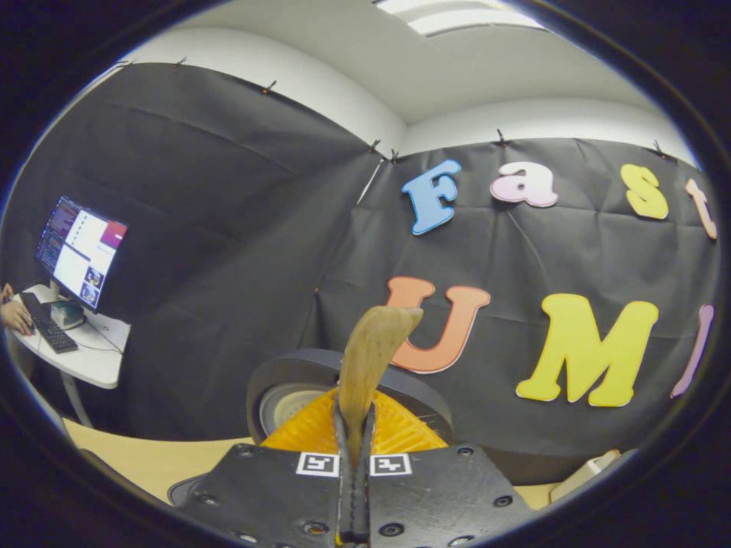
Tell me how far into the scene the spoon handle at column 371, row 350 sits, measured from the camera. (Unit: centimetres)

10.7 centimetres

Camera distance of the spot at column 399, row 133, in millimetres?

1956 millimetres

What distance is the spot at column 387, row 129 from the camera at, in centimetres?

188.0 centimetres

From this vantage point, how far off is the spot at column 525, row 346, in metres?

0.491 metres

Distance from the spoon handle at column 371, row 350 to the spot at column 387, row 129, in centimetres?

233.0 centimetres

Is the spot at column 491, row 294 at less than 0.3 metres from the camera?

no

